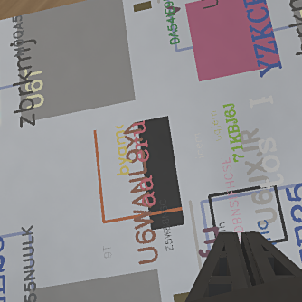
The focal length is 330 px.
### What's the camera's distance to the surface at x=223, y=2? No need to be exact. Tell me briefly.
The camera is separated from the surface at x=223, y=2 by 14 centimeters.

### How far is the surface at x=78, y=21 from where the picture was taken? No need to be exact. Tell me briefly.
In camera coordinates, the surface at x=78, y=21 has a depth of 16 centimeters.

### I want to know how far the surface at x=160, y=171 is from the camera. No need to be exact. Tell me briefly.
The surface at x=160, y=171 appears at a camera distance of 13 centimeters.

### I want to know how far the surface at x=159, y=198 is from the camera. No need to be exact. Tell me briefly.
The surface at x=159, y=198 is at a depth of 13 centimeters.

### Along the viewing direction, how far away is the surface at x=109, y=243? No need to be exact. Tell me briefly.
The depth of the surface at x=109, y=243 is 13 centimeters.

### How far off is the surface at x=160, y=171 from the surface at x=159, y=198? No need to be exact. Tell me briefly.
From the surface at x=159, y=198 to the surface at x=160, y=171 it is 1 centimeter.

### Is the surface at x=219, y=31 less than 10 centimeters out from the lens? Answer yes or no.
No

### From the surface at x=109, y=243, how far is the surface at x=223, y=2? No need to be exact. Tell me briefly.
The surface at x=109, y=243 and the surface at x=223, y=2 sit about 11 centimeters from each other.

